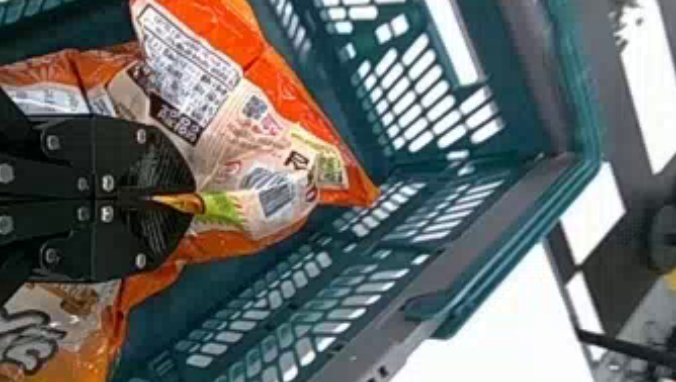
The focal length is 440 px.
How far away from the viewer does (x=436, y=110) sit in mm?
260

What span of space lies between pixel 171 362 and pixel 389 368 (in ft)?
0.443

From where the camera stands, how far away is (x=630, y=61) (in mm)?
1960

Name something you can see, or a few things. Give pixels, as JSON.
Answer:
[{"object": "snack bag", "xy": [268, 130]}]

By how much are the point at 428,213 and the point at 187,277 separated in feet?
0.473

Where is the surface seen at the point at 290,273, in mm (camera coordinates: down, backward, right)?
(49, -257, -28)

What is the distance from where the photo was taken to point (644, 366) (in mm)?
2017

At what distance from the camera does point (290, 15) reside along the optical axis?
0.985 feet

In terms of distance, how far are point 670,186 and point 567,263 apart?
90.2 cm

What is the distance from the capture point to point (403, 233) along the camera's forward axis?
229 millimetres

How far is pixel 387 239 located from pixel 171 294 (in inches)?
5.08

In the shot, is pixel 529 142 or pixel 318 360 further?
pixel 529 142

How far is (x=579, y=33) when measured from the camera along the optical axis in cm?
177.1

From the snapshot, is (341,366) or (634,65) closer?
(341,366)

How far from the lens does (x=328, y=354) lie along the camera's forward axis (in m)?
0.166

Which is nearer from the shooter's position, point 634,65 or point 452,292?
point 452,292

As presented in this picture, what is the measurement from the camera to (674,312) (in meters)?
2.166

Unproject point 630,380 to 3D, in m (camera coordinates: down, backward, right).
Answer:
(0.866, -1.979, 1.328)
